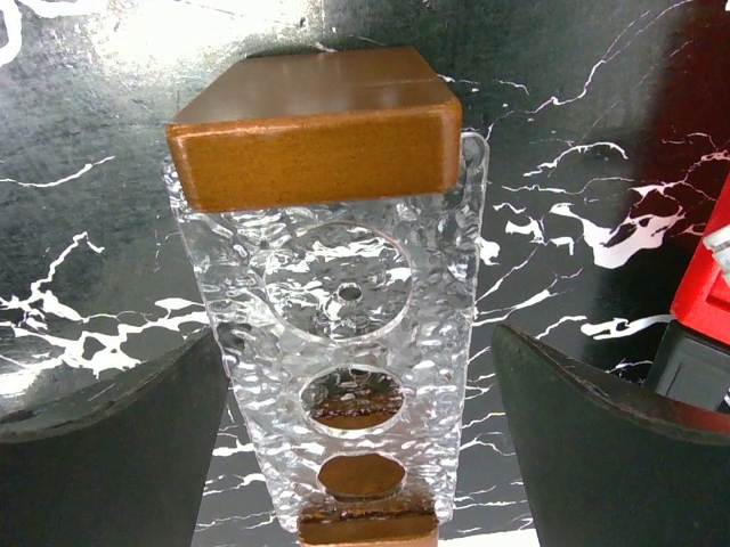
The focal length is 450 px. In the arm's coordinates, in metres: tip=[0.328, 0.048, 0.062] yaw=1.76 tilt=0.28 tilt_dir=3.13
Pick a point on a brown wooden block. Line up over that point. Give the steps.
Brown wooden block: pixel (346, 125)
Going straight down, the gripper lands at: (364, 336)
Offset right in the picture: about -0.004 m
Offset up in the picture: about 0.075 m
Picture right, in the arm's axes = (cos(yaw), sin(yaw)) = (cos(1.76), sin(1.76)) = (-0.188, 0.982)
Picture up, in the arm's axes = (-sin(yaw), cos(yaw)) = (-0.982, -0.188)
Move = offset right * picture right + offset up * picture up = -0.004 * (-0.188, 0.982) + 0.075 * (-0.982, -0.188) = (-0.073, -0.018) m
New position = tip + move = (0.328, 0.048) + (-0.073, -0.018) = (0.255, 0.030) m
Distance to move = sqrt((-0.073)^2 + (-0.018)^2) = 0.075 m
Already lined up (within 0.02 m)? 0.075 >= 0.02, so no
